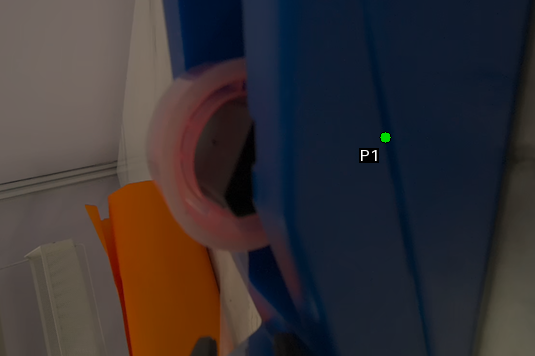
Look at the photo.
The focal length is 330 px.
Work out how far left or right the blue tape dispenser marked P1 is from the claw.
Approximately 1.1 inches to the right.

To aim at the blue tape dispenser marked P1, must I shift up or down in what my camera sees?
Should be up.

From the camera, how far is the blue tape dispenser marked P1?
2.3 inches.

